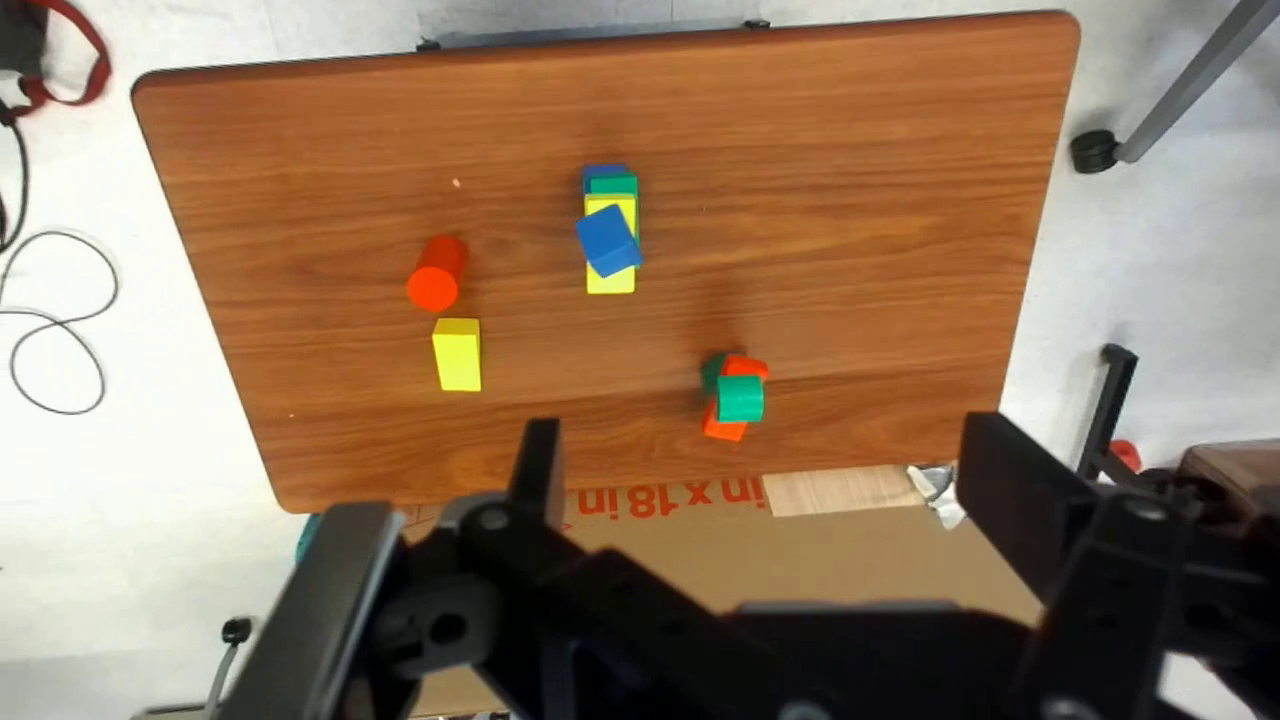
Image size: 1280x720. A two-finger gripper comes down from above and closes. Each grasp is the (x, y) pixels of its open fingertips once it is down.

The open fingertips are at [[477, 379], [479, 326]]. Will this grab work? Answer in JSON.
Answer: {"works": false, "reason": "too_narrow"}

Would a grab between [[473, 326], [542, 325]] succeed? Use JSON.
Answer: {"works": false, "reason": "finger_hits_object"}

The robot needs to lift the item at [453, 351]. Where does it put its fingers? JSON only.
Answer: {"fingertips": [[426, 351], [495, 353]]}

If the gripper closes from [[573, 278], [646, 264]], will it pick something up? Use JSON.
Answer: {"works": true}

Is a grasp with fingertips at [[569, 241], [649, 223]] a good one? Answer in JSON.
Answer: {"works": true}

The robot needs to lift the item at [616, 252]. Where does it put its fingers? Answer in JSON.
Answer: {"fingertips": [[562, 234], [655, 231]]}

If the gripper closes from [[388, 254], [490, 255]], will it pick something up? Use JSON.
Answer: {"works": true}

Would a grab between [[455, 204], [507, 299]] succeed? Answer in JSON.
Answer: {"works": false, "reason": "slips"}

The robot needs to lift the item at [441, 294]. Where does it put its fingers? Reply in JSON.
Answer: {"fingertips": [[403, 252], [479, 283]]}

